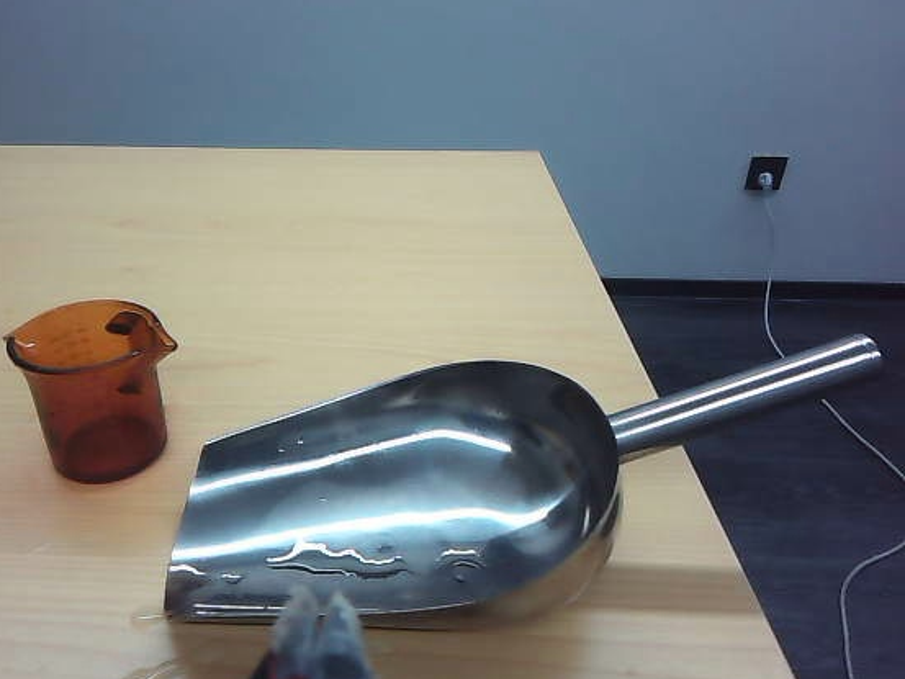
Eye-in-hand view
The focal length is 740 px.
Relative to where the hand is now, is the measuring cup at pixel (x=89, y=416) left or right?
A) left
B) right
A
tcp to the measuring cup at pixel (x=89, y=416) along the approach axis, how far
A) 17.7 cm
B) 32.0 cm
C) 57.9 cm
A
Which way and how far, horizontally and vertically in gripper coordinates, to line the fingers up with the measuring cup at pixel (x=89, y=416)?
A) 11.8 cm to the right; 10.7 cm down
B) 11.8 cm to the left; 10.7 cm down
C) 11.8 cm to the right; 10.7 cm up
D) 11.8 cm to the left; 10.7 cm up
B
